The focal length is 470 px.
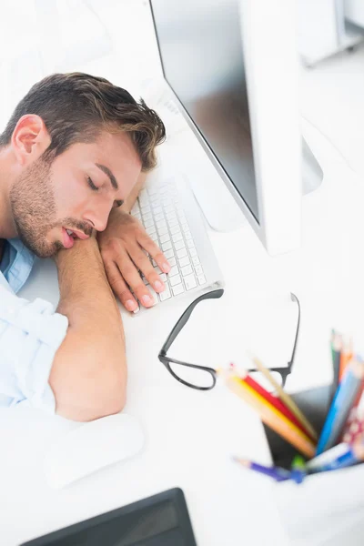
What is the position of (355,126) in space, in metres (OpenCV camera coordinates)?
(0.37, -0.32, 1.00)

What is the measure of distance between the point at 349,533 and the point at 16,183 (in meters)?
0.73

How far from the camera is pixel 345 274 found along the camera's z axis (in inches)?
23.5

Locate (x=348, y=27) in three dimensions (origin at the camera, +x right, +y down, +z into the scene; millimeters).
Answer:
(436, -641, 1215)

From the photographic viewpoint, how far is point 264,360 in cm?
53

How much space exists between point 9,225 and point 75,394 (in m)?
0.46

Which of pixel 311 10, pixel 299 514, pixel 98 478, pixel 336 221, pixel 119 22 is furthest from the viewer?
pixel 119 22

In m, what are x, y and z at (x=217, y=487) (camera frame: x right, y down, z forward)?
(0.03, 0.20, 0.44)

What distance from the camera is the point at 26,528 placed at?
0.45 meters

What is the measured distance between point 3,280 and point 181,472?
0.37 metres

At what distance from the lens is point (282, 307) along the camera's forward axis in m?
0.58

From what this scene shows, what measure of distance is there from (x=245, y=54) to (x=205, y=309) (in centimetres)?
34

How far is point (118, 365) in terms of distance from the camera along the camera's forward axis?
0.55 m

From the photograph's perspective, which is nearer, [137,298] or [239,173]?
[239,173]

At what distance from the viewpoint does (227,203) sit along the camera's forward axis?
0.78 metres

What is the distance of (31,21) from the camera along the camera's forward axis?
1359 mm

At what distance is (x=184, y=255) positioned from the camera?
0.70 metres

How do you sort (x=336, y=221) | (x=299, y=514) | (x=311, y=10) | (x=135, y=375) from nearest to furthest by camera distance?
1. (x=299, y=514)
2. (x=135, y=375)
3. (x=336, y=221)
4. (x=311, y=10)

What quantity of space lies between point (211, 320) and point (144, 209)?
0.33 metres

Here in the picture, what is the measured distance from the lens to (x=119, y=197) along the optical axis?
0.80 m

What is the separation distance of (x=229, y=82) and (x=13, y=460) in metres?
0.46

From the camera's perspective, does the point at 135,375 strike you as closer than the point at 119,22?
Yes

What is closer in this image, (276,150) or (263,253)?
(276,150)
